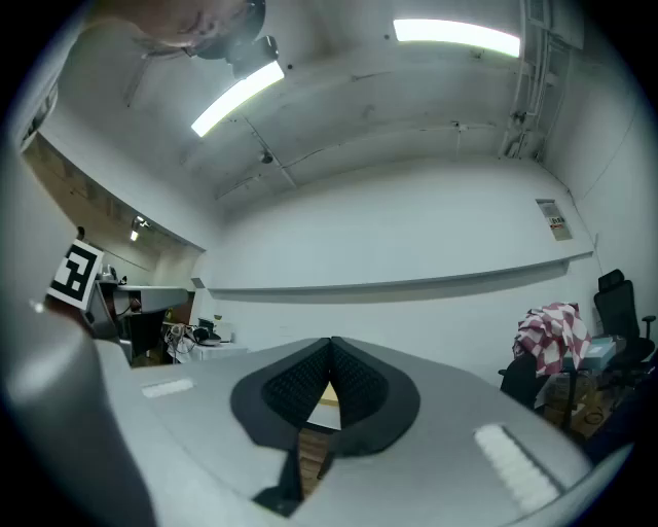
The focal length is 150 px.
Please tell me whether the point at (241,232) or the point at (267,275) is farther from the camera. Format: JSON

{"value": "point at (241,232)"}

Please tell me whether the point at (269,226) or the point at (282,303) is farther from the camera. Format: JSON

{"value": "point at (269,226)"}

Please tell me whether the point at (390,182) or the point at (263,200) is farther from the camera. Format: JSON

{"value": "point at (263,200)"}

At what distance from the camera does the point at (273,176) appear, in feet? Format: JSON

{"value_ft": 6.7}

